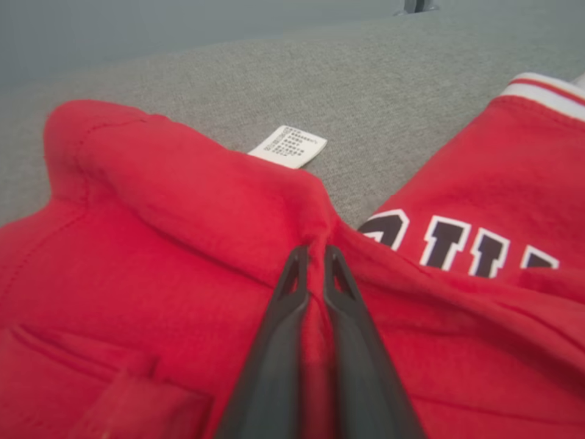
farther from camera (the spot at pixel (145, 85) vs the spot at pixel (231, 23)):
the spot at pixel (231, 23)
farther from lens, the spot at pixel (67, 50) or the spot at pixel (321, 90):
the spot at pixel (67, 50)
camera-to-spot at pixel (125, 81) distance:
19 cm
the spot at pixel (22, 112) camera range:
17 cm
